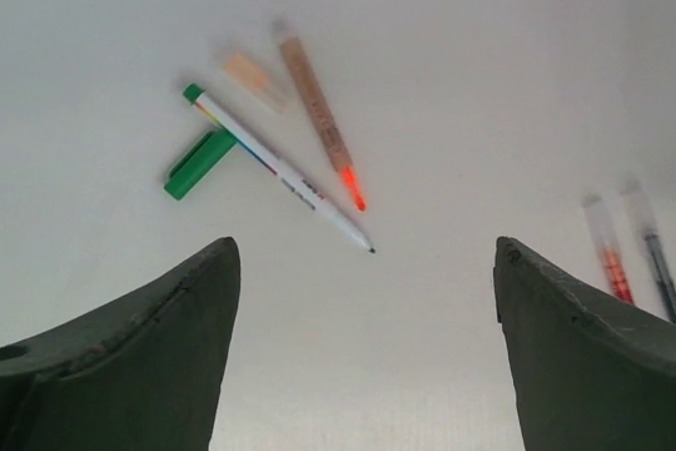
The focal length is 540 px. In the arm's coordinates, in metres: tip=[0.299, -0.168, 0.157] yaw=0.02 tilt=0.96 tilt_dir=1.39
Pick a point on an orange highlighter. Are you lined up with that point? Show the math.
Orange highlighter: pixel (293, 53)
Where the gripper would land if lowered straight down: (295, 233)
Offset right in the image ≈ -0.002 m
Offset up in the image ≈ 0.098 m
Image right, in the arm's axes = (cos(yaw), sin(yaw)) = (cos(0.02), sin(0.02)) = (1.000, 0.020)
Image up, in the arm's axes = (-sin(yaw), cos(yaw)) = (-0.020, 1.000)
Move = offset right · image right + offset up · image up = -0.002 · (1.000, 0.020) + 0.098 · (-0.020, 1.000) = (-0.004, 0.098) m
Target = tip + move = (0.299, -0.168) + (-0.004, 0.098) = (0.295, -0.070) m
Length of the move = √((-0.004)² + 0.098²) = 0.098 m
Lined up (within 0.02 m)? 0.098 ≥ 0.02, so no
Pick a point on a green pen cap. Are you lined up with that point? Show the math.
Green pen cap: pixel (215, 143)
Where the gripper would land if lowered straight down: (295, 233)
Offset right in the image ≈ -0.043 m
Offset up in the image ≈ 0.048 m
Image right, in the arm's axes = (cos(yaw), sin(yaw)) = (cos(0.02), sin(0.02)) = (1.000, 0.020)
Image up, in the arm's axes = (-sin(yaw), cos(yaw)) = (-0.020, 1.000)
Move = offset right · image right + offset up · image up = -0.043 · (1.000, 0.020) + 0.048 · (-0.020, 1.000) = (-0.044, 0.047) m
Target = tip + move = (0.299, -0.168) + (-0.044, 0.047) = (0.255, -0.121) m
Length of the move = √((-0.044)² + 0.047²) = 0.064 m
Lined up (within 0.02 m)? 0.064 ≥ 0.02, so no
